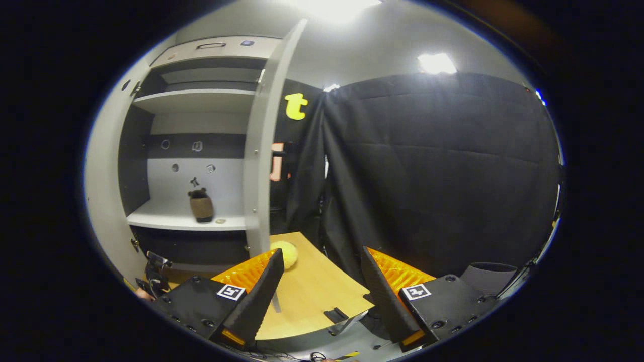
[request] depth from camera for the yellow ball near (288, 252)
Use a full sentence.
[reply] From the viewpoint of this photo, the yellow ball near (288, 252) is 67.8 cm away.
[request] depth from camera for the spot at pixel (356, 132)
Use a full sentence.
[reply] From the viewpoint of this photo, the spot at pixel (356, 132) is 102.6 cm away.
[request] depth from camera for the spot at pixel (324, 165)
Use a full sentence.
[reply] From the viewpoint of this photo, the spot at pixel (324, 165) is 129.8 cm away.
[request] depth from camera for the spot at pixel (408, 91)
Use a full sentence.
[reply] From the viewpoint of this photo, the spot at pixel (408, 91) is 71.7 cm away.
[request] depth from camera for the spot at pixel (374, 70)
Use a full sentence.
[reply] From the viewpoint of this photo, the spot at pixel (374, 70) is 94.3 cm away.
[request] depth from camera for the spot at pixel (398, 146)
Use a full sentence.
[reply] From the viewpoint of this photo, the spot at pixel (398, 146) is 79.9 cm away.
